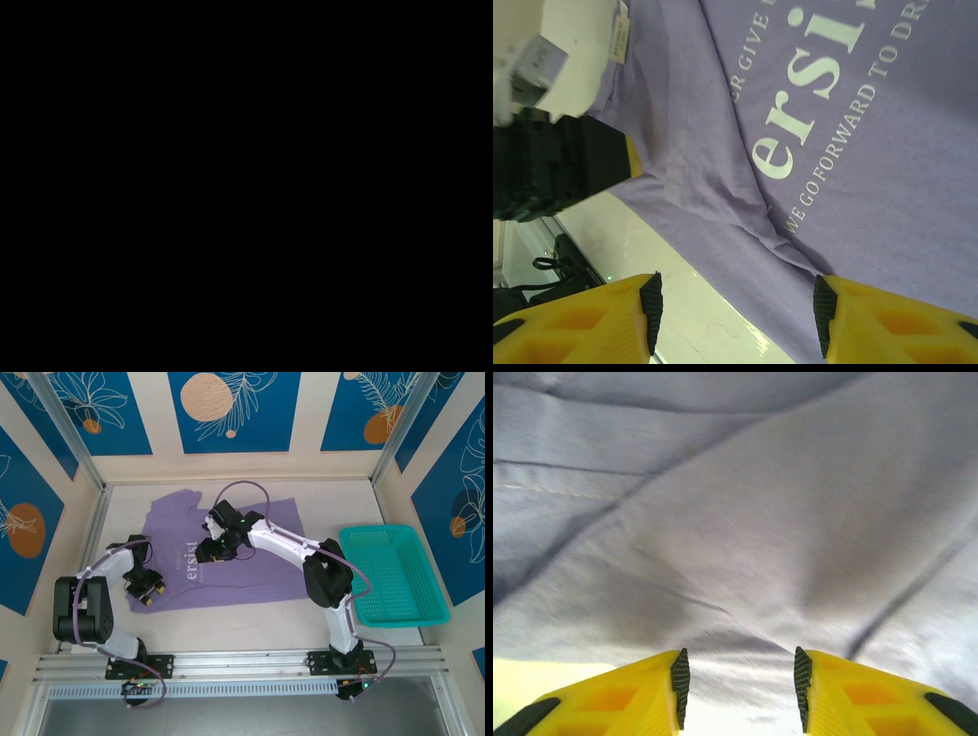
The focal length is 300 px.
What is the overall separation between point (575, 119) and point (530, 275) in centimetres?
46.0

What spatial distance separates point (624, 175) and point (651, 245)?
10.1cm

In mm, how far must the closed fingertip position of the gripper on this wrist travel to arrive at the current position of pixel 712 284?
173

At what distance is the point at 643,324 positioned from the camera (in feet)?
0.26

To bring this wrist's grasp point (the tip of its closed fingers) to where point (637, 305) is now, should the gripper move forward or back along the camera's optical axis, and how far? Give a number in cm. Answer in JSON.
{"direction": "back", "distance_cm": 2.0}

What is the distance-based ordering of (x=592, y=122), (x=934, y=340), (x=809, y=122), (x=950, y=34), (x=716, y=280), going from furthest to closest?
(x=716, y=280), (x=592, y=122), (x=809, y=122), (x=950, y=34), (x=934, y=340)

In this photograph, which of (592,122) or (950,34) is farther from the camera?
(592,122)

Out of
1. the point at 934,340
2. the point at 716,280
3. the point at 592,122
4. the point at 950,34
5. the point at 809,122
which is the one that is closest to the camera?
the point at 934,340

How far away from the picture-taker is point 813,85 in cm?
17.9

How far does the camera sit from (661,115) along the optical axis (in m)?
0.26

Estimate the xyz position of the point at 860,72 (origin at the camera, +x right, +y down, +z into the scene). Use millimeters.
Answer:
(69, -60, 163)

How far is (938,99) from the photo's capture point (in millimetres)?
144

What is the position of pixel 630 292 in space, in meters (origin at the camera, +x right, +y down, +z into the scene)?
(-0.027, 0.028, 0.076)

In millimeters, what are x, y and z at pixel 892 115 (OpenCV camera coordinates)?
(84, -36, 157)

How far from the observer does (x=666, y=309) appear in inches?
11.99

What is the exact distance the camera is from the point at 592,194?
204 mm

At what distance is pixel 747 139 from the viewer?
0.703ft

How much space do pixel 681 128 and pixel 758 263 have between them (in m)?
0.12

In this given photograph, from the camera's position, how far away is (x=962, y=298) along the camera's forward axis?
0.15 metres

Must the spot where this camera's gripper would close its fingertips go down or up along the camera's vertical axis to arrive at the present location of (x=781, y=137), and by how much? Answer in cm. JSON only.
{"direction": "up", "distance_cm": 6.3}

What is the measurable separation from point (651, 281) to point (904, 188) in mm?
139

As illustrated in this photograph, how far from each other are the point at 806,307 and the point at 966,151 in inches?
5.32

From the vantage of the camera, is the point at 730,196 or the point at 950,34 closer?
the point at 950,34

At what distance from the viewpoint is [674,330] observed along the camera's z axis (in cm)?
30.2

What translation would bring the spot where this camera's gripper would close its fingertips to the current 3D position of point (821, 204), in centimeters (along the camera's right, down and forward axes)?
(5.4, -2.0, 9.3)

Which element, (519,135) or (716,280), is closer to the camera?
(519,135)

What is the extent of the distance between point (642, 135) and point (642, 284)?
0.22 metres
